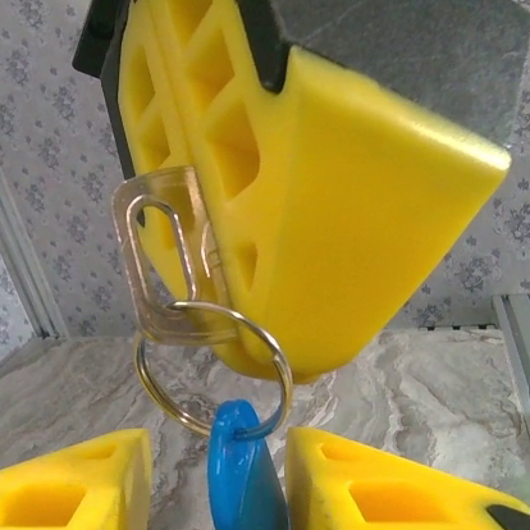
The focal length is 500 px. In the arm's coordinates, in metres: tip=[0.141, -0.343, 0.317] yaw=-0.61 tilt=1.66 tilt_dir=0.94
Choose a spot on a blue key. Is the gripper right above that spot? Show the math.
Blue key: pixel (242, 497)
Going straight down, the gripper lands at: (216, 456)
Error right in the picture: about 0.005 m
Error up in the picture: about -0.014 m
Picture right, in the arm's axes = (cos(yaw), sin(yaw)) = (cos(-0.61), sin(-0.61)) = (0.820, -0.573)
Picture up, in the arm's axes = (-sin(yaw), cos(yaw)) = (0.573, 0.820)
Move = error right * picture right + error up * picture up = 0.005 * (0.820, -0.573) + (-0.014) * (0.573, 0.820) = (-0.004, -0.014) m
New position = tip + move = (0.141, -0.343) + (-0.004, -0.014) = (0.137, -0.357) m
Length of the move = sqrt((-0.004)^2 + (-0.014)^2) = 0.015 m
Lined up (within 0.02 m)? 0.015 < 0.02, so yes
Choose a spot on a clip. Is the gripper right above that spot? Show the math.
Clip: pixel (137, 266)
Going straight down, the gripper lands at: (216, 456)
Error right in the picture: about 0.000 m
Error up in the picture: about -0.014 m (measured parallel to the ground, though from here the point appears above the landing spot)
Picture right, in the arm's axes = (cos(yaw), sin(yaw)) = (cos(-0.61), sin(-0.61)) = (0.820, -0.573)
Picture up, in the arm's axes = (-sin(yaw), cos(yaw)) = (0.573, 0.820)
Move = error right * picture right + error up * picture up = 0.000 * (0.820, -0.573) + (-0.014) * (0.573, 0.820) = (-0.008, -0.011) m
New position = tip + move = (0.141, -0.343) + (-0.008, -0.011) = (0.133, -0.354) m
Length of the move = sqrt((-0.008)^2 + (-0.011)^2) = 0.014 m
Lined up (within 0.02 m)? 0.014 < 0.02, so yes
